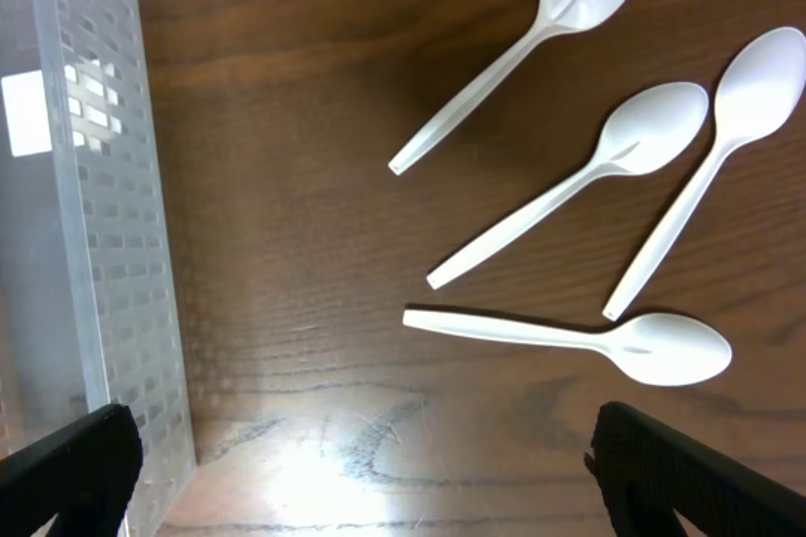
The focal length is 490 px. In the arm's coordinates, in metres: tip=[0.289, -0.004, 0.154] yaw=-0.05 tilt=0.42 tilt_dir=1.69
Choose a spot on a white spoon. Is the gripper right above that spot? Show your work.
White spoon: at (764, 79)
Where the gripper would land: (381, 328)
Offset right in the image ≈ 0.187 m
Offset up in the image ≈ 0.127 m
Image right, in the arm's axes = (cos(yaw), sin(yaw)) = (cos(-0.05), sin(-0.05)) = (0.999, -0.050)
Image up, in the arm's axes = (-sin(yaw), cos(yaw)) = (0.050, 0.999)
Move = offset right × image right + offset up × image up = 0.187 × (0.999, -0.050) + 0.127 × (0.050, 0.999) = (0.193, 0.118) m
Target = tip + move = (0.289, -0.004) + (0.193, 0.118) = (0.482, 0.114) m
Distance to move = √(0.193² + 0.118²) = 0.226 m
Lined up (within 0.02 m)? 0.226 ≥ 0.02, so no
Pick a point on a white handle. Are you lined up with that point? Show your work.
White handle: at (661, 239)
Where the gripper would land: (381, 328)
Offset right in the image ≈ 0.142 m
Offset up in the image ≈ 0.049 m
Image right, in the arm's axes = (cos(yaw), sin(yaw)) = (cos(-0.05), sin(-0.05)) = (0.999, -0.050)
Image up, in the arm's axes = (-sin(yaw), cos(yaw)) = (0.050, 0.999)
Move = offset right × image right + offset up × image up = 0.142 × (0.999, -0.050) + 0.049 × (0.050, 0.999) = (0.144, 0.042) m
Target = tip + move = (0.289, -0.004) + (0.144, 0.042) = (0.433, 0.038) m
Distance to move = √(0.144² + 0.042²) = 0.150 m
Lined up (within 0.02 m)? 0.150 ≥ 0.02, so no
